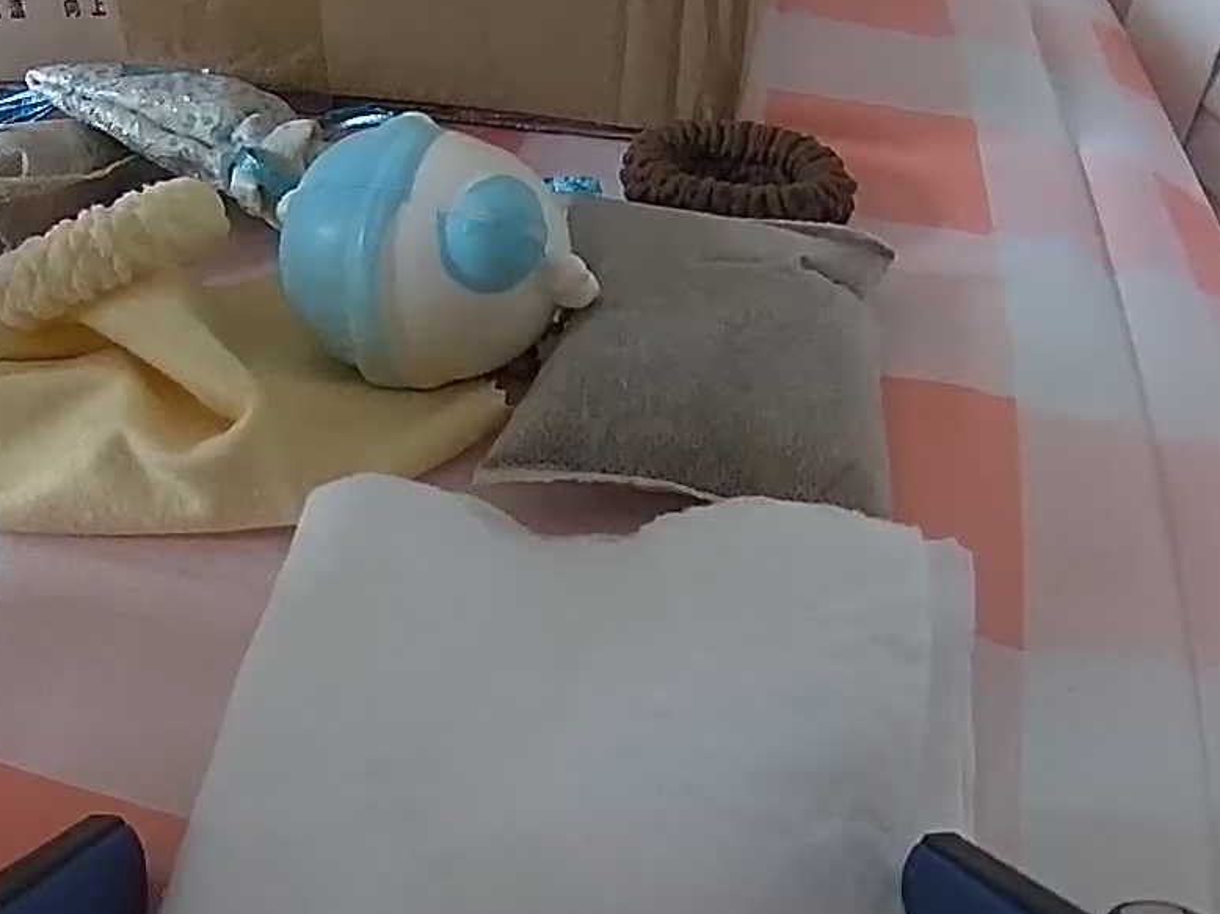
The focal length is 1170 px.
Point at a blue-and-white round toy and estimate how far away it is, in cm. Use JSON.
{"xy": [413, 257], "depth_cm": 18.1}
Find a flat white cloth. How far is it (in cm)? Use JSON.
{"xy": [582, 751], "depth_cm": 15.2}
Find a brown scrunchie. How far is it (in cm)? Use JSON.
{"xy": [736, 170], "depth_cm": 24.7}
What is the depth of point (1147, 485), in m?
0.197
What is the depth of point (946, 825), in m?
0.149
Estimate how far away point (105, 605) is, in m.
0.177
